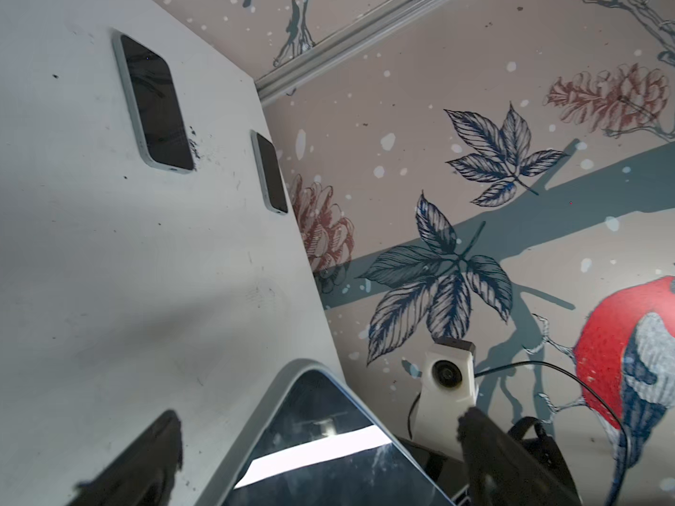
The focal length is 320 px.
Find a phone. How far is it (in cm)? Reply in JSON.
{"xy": [158, 125], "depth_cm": 37.4}
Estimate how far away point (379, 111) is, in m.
0.683
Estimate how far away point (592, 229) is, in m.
0.558
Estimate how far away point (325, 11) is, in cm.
61.9
